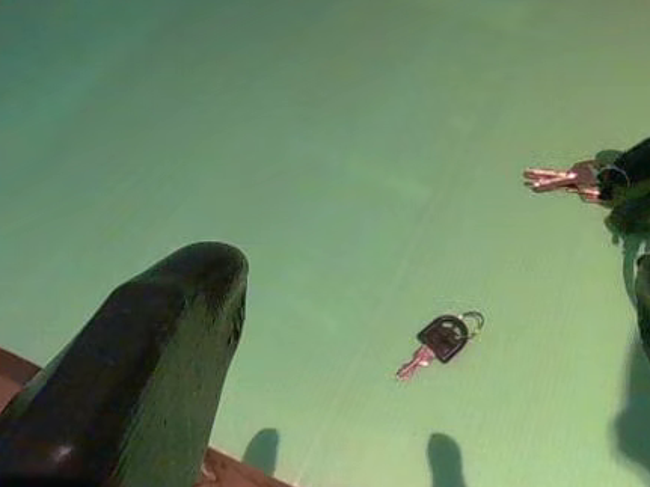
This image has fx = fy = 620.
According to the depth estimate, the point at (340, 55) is 44.3 centimetres from the camera.
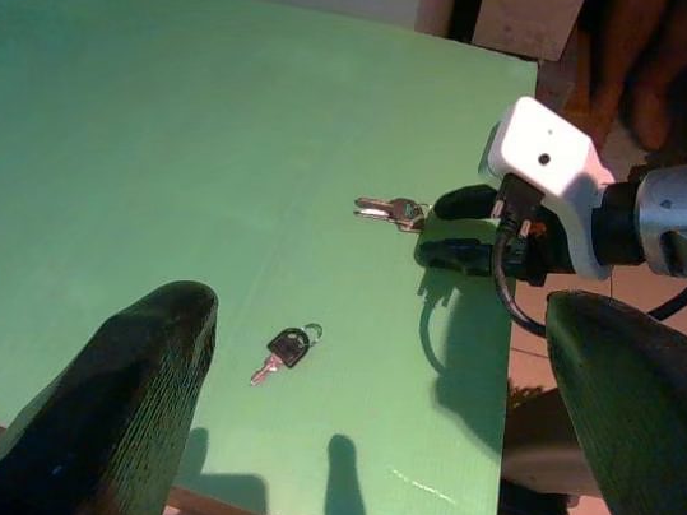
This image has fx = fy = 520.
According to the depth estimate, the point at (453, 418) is 28.7 centimetres from the camera.
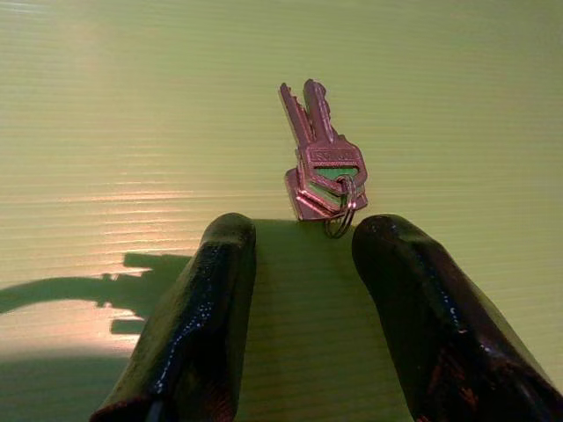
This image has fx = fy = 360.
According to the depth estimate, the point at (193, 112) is 11.2 centimetres from the camera.
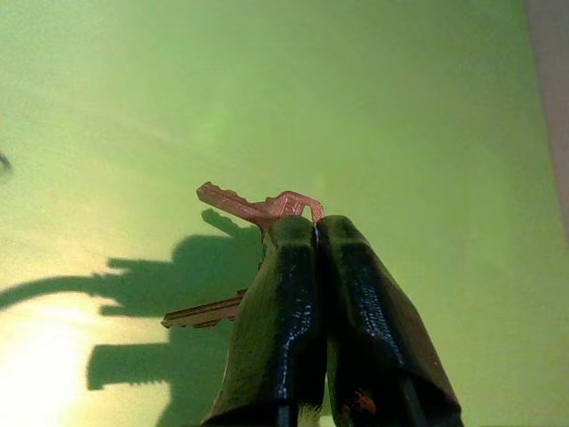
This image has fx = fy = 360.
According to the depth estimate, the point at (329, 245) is 7.9 centimetres from the camera.
